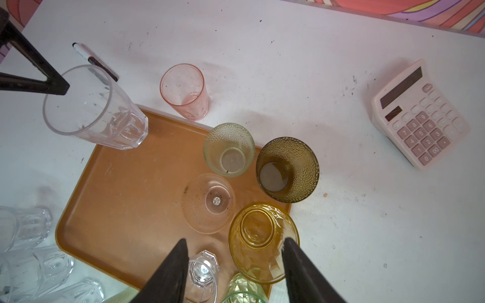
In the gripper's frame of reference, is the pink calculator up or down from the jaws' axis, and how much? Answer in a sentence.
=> In the gripper's frame, the pink calculator sits relative to its pointing line, up or down, at 0.8 cm up.
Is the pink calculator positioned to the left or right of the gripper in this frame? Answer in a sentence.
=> To grasp the pink calculator, the jaws have to slide right.
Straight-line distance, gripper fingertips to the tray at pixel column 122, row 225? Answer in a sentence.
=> From the end effector fingertips to the tray it is 29.6 cm.
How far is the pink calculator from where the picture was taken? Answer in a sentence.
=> The camera is separated from the pink calculator by 29.0 cm.
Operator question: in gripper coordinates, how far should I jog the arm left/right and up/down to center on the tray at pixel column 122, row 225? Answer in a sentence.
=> In the gripper's own frame, pointing the fingers straight at the tray at pixel column 122, row 225 calls for a shift of 19.4 cm left and 16.0 cm down.
